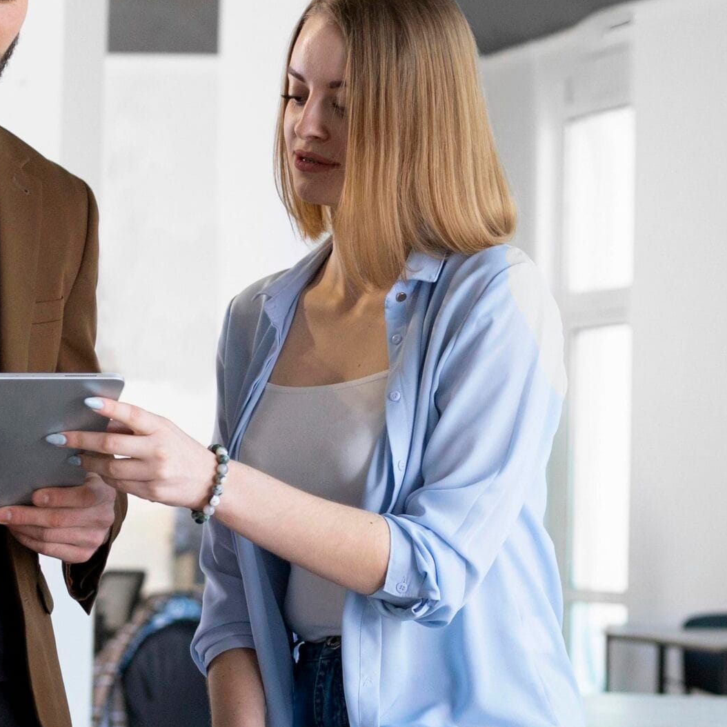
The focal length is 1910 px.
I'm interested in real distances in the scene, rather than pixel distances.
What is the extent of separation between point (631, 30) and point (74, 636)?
253 inches

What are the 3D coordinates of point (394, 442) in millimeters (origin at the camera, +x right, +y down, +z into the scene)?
(28, 74, 1784)

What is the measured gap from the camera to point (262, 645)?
1869mm

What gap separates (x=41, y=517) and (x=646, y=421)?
8.01 m

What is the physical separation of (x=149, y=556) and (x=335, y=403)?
9406 millimetres

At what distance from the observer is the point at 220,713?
74.5 inches

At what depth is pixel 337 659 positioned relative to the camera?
1824mm

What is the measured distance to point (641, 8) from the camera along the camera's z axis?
962 cm

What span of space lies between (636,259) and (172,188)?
9.94ft

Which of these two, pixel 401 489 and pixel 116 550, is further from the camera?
pixel 116 550

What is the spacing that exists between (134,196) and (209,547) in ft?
30.9

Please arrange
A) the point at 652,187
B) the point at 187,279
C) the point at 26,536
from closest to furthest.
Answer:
1. the point at 26,536
2. the point at 652,187
3. the point at 187,279

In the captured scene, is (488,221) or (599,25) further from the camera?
(599,25)

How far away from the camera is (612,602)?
32.5ft

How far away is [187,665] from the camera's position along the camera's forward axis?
301cm

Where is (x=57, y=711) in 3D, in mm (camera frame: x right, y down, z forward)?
(-289, 330, 1775)

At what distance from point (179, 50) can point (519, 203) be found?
2.19m

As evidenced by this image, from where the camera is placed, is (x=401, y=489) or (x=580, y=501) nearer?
(x=401, y=489)

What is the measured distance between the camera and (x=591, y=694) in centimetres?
458

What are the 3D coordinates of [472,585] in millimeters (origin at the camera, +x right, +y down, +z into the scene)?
(98, 200, 1721)

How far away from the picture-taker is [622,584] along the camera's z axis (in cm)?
995

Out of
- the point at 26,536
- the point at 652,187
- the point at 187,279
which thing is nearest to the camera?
the point at 26,536

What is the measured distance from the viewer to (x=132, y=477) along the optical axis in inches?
60.9
